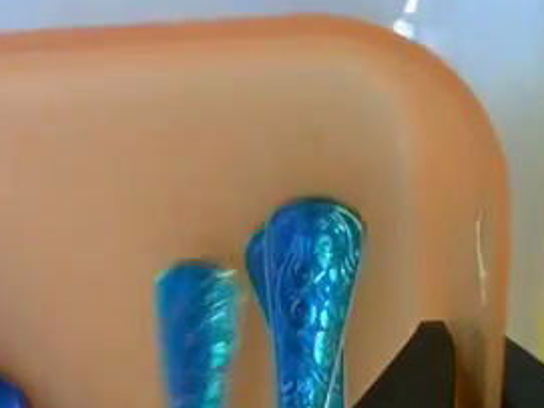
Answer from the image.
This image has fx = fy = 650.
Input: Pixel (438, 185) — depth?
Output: 14.7cm
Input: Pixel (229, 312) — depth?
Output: 14.8cm
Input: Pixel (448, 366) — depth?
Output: 8.2cm
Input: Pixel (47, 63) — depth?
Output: 14.5cm
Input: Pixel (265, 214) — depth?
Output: 14.8cm
